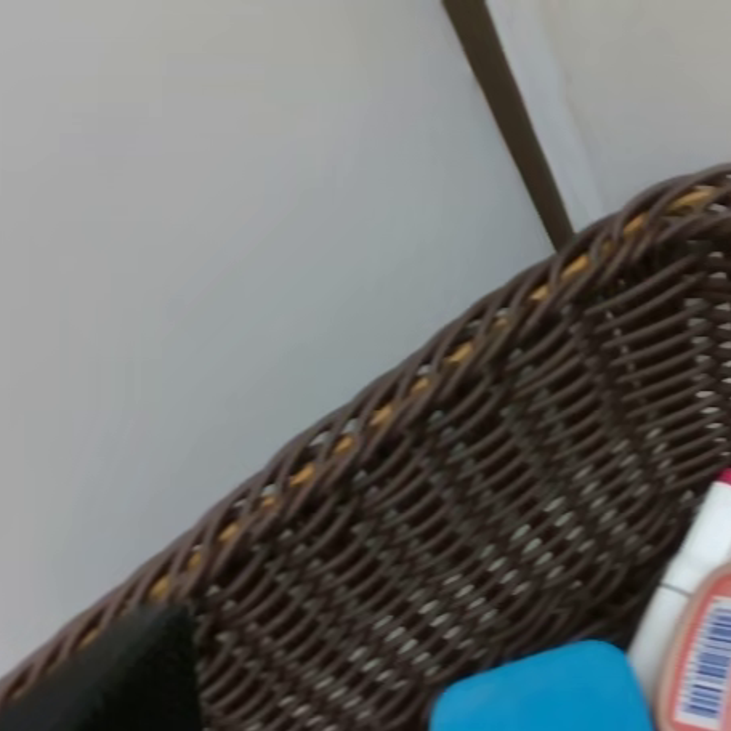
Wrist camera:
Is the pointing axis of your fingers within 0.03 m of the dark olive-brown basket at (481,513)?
no
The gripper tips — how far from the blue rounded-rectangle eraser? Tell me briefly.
Something like 0.113 m.
